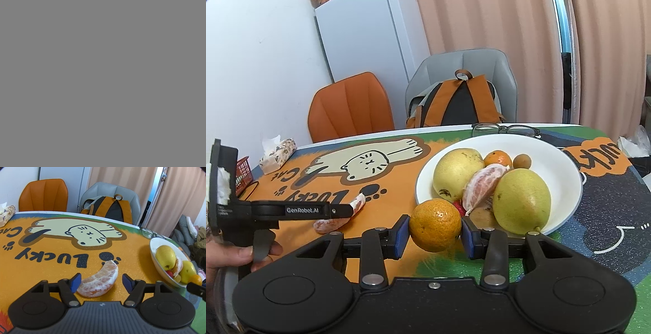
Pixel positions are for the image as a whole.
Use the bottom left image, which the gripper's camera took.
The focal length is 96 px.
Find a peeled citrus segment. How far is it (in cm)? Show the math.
Pixel: (99, 282)
Opposite edges: (93, 274), (107, 291)
Size in the image = sqrt((107 - 93)**2 + (291 - 274)**2) = 22 px
Physical size ~ 3.5 cm
Depth = focal length * physical size / size in the image = 96 * 3.5 / 22 = 15.3 cm
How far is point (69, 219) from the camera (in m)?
0.33
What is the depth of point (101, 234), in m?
0.29
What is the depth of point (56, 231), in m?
0.26
